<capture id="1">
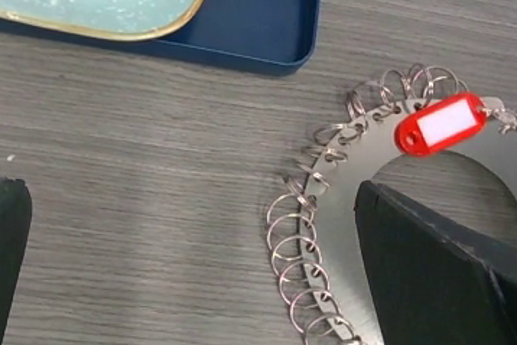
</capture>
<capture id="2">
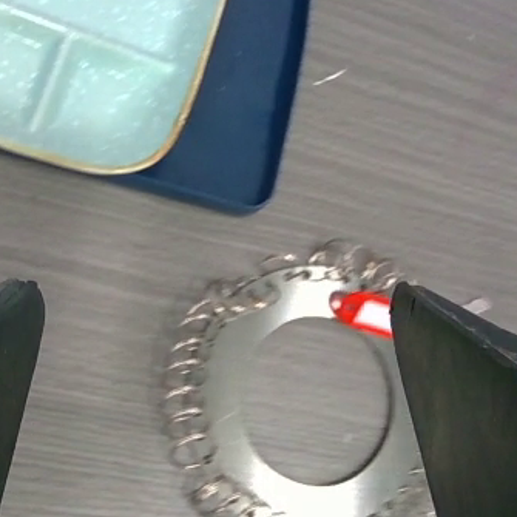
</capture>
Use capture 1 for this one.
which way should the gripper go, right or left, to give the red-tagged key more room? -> left
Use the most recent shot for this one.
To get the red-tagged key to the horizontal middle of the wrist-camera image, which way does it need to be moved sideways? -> left
